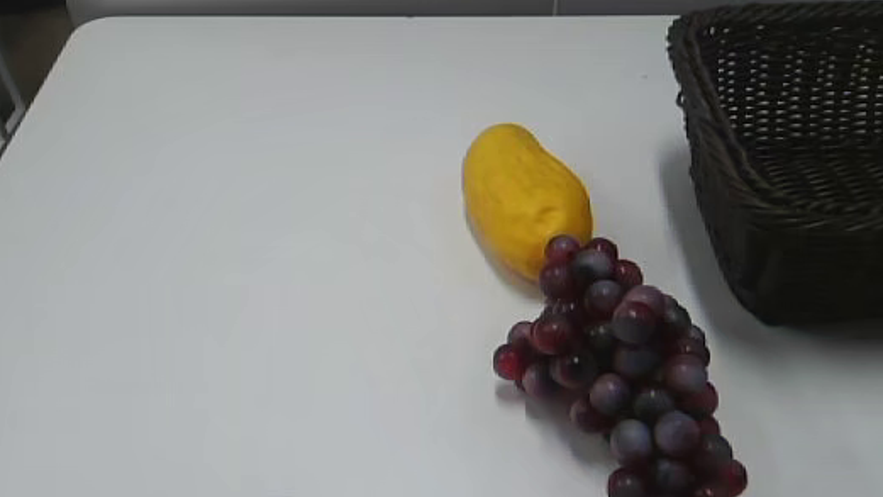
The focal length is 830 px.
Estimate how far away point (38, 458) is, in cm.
39.1
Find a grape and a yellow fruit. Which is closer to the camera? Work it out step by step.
Grape: at (678, 433), depth ≈ 33.3 cm
Yellow fruit: at (522, 197), depth ≈ 44.9 cm
Depths: 33.3 < 44.9
Answer: grape
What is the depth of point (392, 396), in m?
0.417
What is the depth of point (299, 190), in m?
0.523
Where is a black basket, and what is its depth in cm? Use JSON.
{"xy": [843, 121], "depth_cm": 52.6}
